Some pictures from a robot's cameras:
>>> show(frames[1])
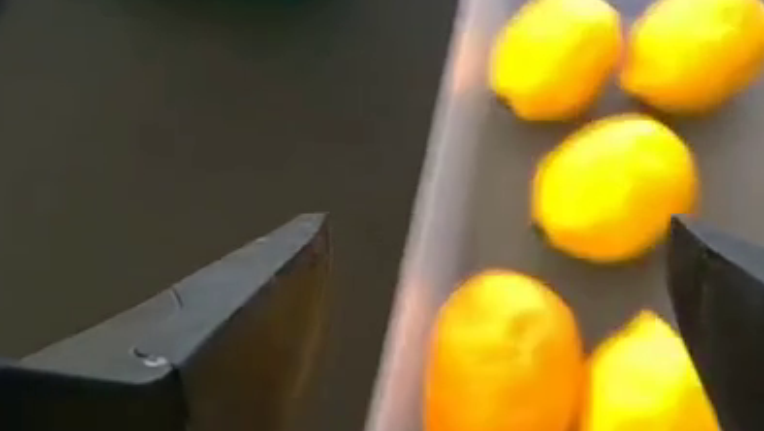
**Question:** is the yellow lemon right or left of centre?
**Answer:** Right.

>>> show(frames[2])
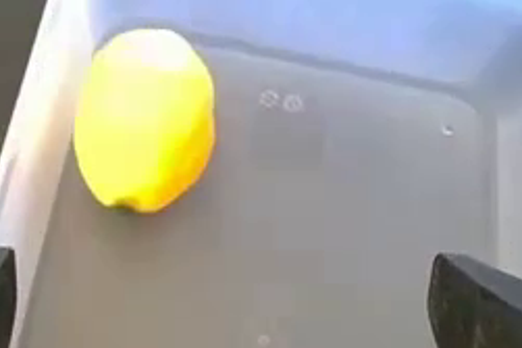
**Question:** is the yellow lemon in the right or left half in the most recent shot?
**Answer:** Left.

